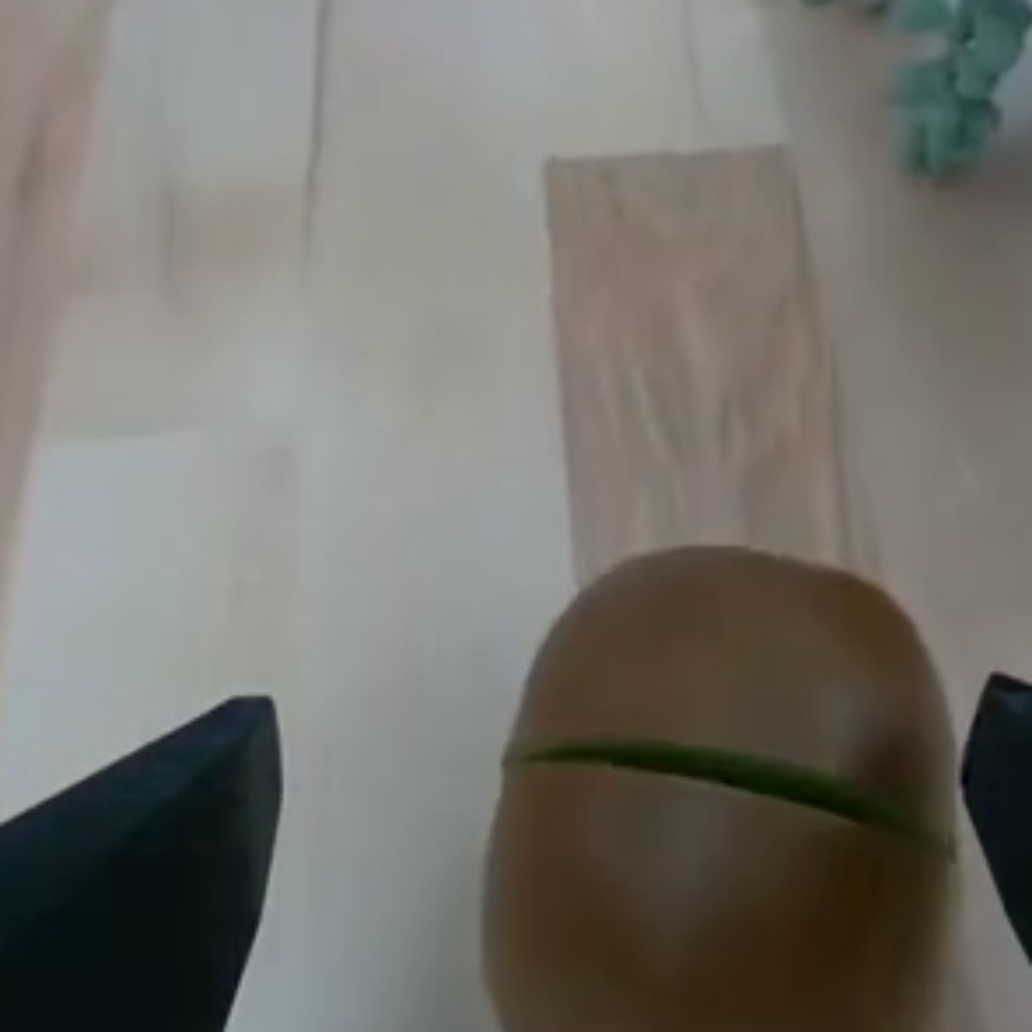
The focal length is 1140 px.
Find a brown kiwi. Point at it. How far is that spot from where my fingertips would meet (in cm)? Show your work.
Where the fingertips would meet: pixel (617, 743), depth ≈ 11.0 cm
Brown kiwi: pixel (722, 823), depth ≈ 10.9 cm
Ahead = object depth - fingertip depth = 10.9 - 11.0 = -0.1 cm
Right of the fingertips ≈ 1.0 cm
Down from the fingertips ≈ 0.8 cm
Straight-line distance = √(ahead² + right² + down²) = √((-0.1)² + 1.0² + 0.8²) = 1.3 cm
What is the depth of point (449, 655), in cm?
16.6
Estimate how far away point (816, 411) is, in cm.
18.4
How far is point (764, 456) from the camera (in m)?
0.180
